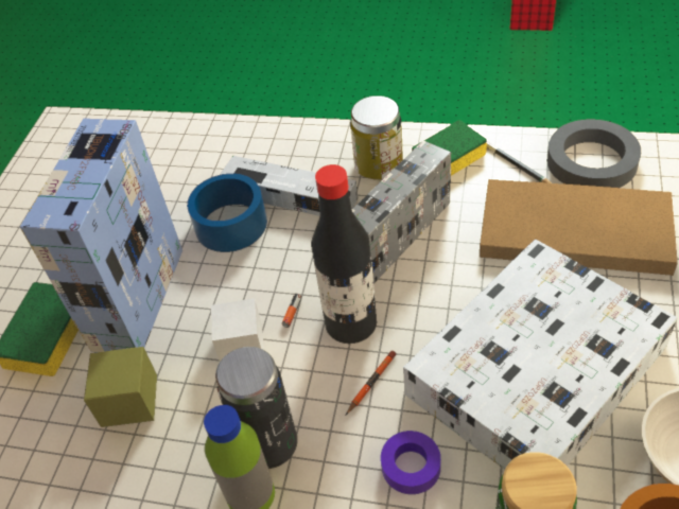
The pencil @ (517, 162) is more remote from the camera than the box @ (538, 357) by 25.4 centimeters.
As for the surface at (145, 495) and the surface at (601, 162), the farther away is the surface at (601, 162).
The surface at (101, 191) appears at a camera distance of 78.3 centimeters.
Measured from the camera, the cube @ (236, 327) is 85.9 centimeters away.
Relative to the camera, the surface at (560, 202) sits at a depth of 97.4 centimeters.
